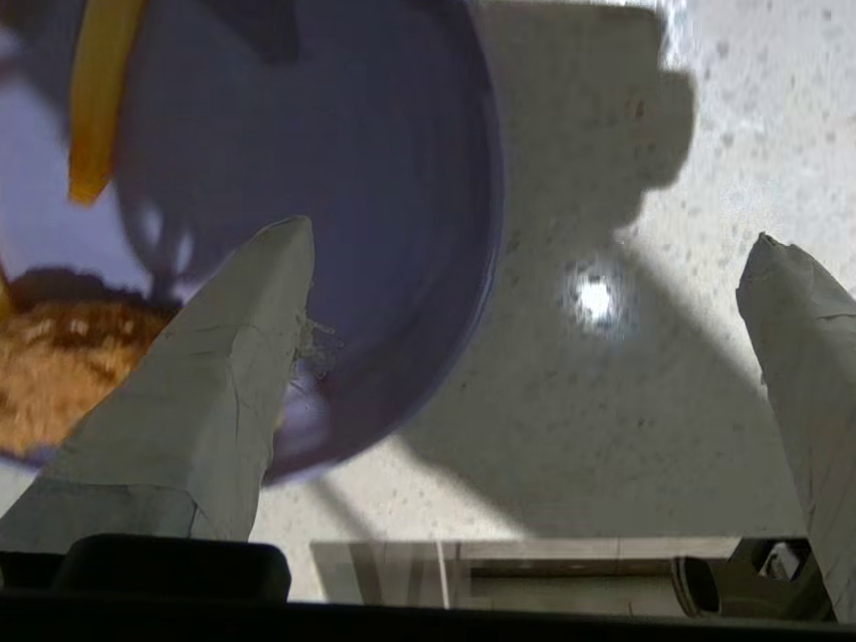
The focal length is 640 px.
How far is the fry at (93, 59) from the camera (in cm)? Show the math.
Actual span ≈ 1.1 cm
Edge pixels: (75, 56), (125, 66)
Span in the image = √((125 - 75)² + (66 - 56)²) = 51 px
Distance = focal length · actual span / span in the image = 640 · 1.1 / 51 = 13.8 cm
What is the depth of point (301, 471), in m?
0.189
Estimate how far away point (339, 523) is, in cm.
23.7
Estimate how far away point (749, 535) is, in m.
0.239
